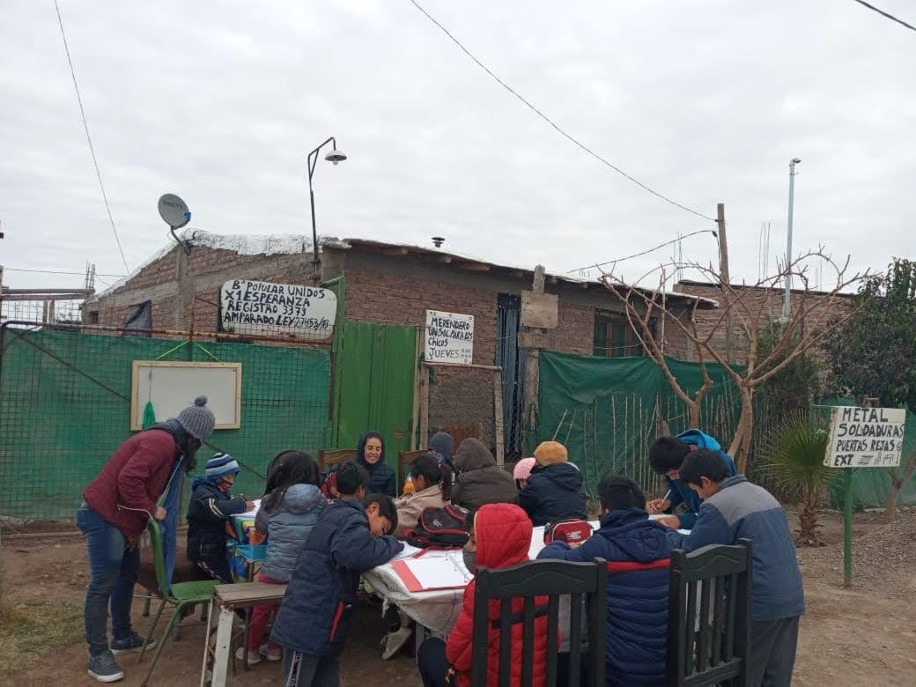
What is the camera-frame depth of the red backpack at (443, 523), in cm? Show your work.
Edges: (406, 538), (469, 538)
Real size across the view ≈ 34.7 cm
Size in the image = 469 - 406 = 63 px
Focal length ≈ 760 px
Depth = focal length * real size / size in the image = 760 * 34.7 / 63 = 418.6 cm
